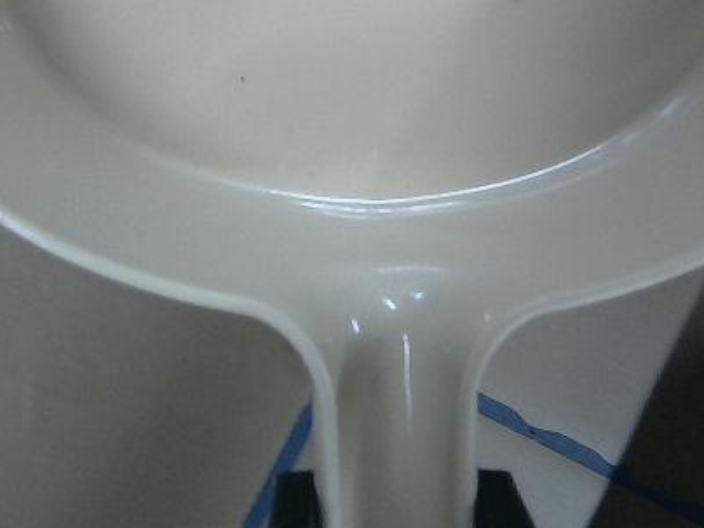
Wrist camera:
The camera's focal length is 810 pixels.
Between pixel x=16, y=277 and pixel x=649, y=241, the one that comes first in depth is pixel x=649, y=241.
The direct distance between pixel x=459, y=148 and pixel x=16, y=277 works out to 263 millimeters.
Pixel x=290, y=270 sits 160 millimeters from the camera.
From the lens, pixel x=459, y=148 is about 207 millimeters away.
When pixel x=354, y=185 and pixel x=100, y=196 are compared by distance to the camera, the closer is pixel x=100, y=196.
